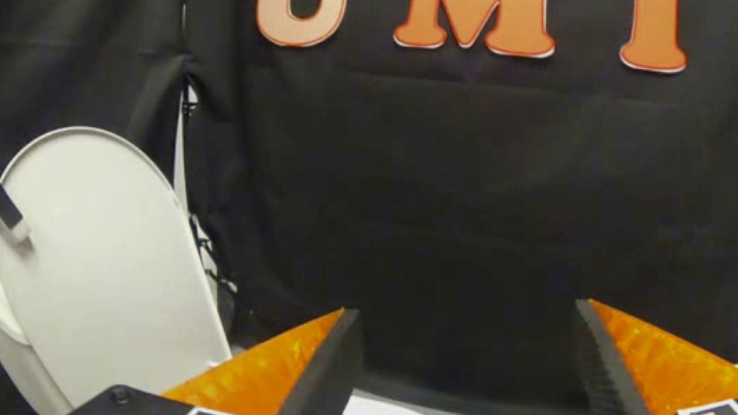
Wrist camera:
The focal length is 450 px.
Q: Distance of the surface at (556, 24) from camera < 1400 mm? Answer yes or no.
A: yes
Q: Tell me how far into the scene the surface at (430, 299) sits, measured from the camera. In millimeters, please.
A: about 1285 mm
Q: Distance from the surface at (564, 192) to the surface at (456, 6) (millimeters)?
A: about 609 mm
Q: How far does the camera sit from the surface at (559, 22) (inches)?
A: about 35.5 in
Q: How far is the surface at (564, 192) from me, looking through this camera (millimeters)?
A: about 1017 mm
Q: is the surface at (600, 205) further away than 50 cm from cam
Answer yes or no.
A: yes
